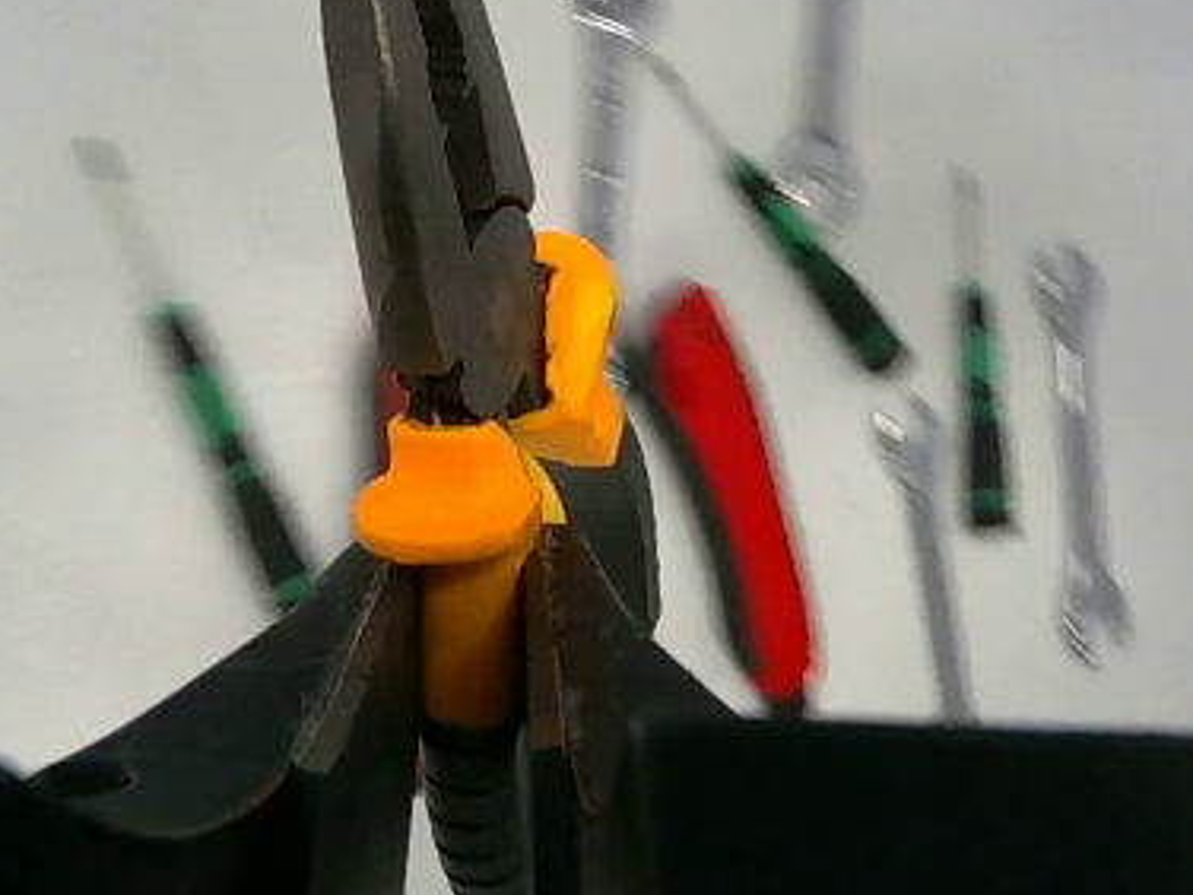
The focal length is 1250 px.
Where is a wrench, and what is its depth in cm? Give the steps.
Pixel: (1067, 277)
Edge pixels: (1060, 245), (1098, 665)
Apparent size = √((1098 - 1060)² + (665 - 245)²) = 422 px
True size ≈ 17.5 cm
Depth = focal length · true size / apparent size = 1250 · 17.5 / 422 = 51.8 cm
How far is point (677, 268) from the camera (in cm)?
42.4
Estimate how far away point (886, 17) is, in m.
0.479
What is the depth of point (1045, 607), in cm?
49.5
